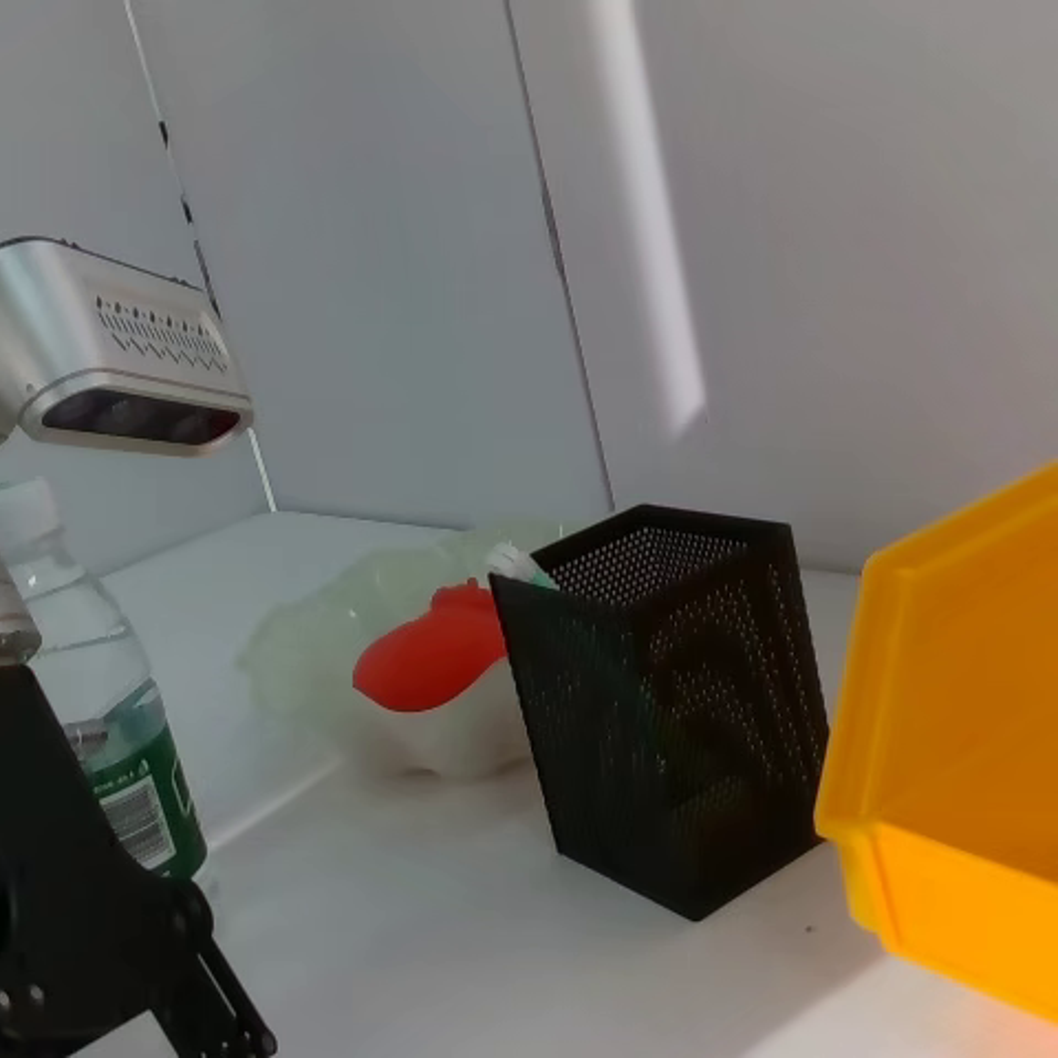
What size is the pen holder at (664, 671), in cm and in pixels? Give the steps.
Physical size ≈ 13.6 cm
Edges: (630, 511), (723, 901)
Size in the image = √((723 − 630)² + (901 − 511)²) = 401 px
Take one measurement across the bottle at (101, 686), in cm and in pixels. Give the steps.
Physical size ≈ 15.6 cm
Edges: (2, 488), (199, 882)
Size in the image = √((199 − 2)² + (882 − 488)²) = 441 px
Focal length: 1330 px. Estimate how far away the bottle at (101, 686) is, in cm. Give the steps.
Depth = focal length × physical size ÷ size in the image = 1330 × 15.6 ÷ 441 = 47.0 cm
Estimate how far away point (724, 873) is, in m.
0.428
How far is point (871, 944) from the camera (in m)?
0.393
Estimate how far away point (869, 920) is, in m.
0.350
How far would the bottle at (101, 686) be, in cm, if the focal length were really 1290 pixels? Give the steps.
Depth = focal length × physical size ÷ size in the image = 1290 × 15.6 ÷ 441 = 45.6 cm
